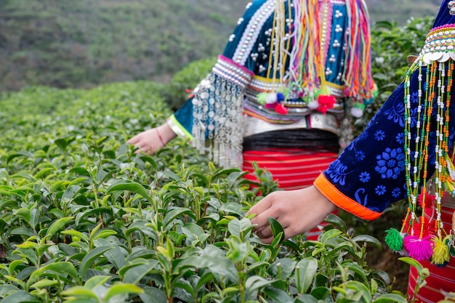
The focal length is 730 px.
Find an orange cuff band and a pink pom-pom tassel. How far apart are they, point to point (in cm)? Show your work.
Orange cuff band: at (343, 200), depth ≈ 128.6 cm
Pink pom-pom tassel: at (419, 247), depth ≈ 124.5 cm
Difference across the image ≈ 14.5 cm
Depth difference = 128.6 - 124.5 = 4.1 cm
Straight-line distance = sqrt(difference across the image^2 + depth difference^2) = sqrt(14.5^2 + 4.1^2) = 15.1 cm
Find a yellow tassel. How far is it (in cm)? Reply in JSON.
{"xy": [440, 251], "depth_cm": 121.7}
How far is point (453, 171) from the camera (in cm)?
126.5
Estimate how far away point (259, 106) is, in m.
1.903
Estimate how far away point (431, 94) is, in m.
1.261
